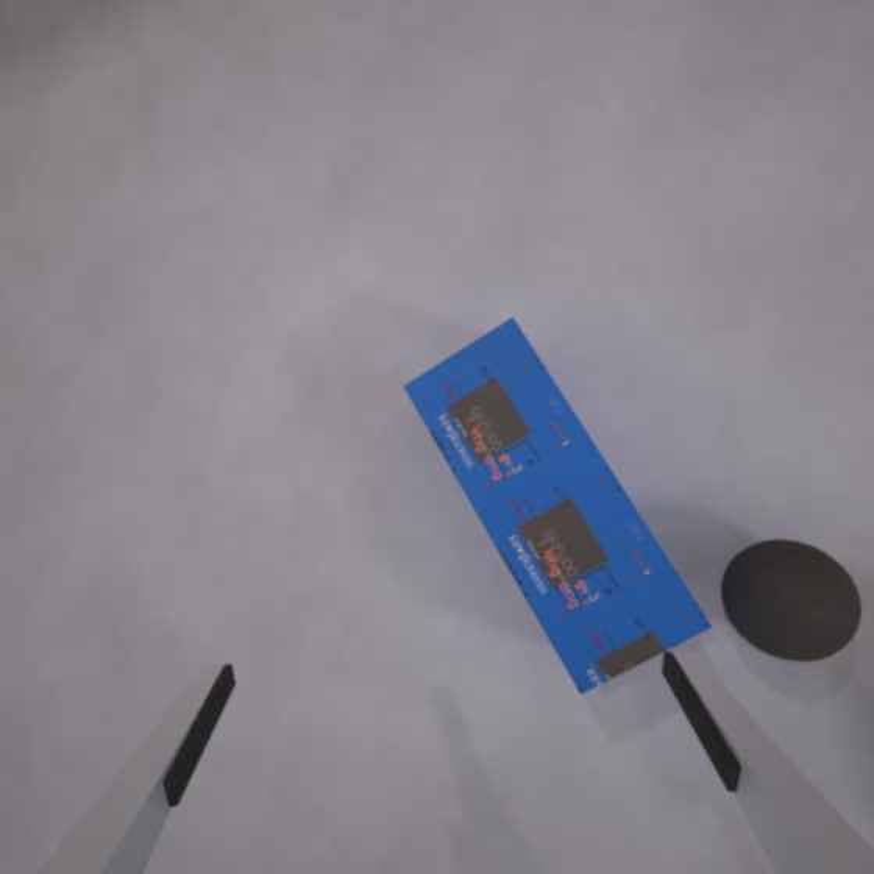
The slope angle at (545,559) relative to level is 0 degrees.
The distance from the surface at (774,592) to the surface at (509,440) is 103 millimeters.
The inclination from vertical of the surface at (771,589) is 54 degrees.
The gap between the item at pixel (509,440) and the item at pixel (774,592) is 11 millimeters.
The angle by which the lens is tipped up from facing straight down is 13 degrees.
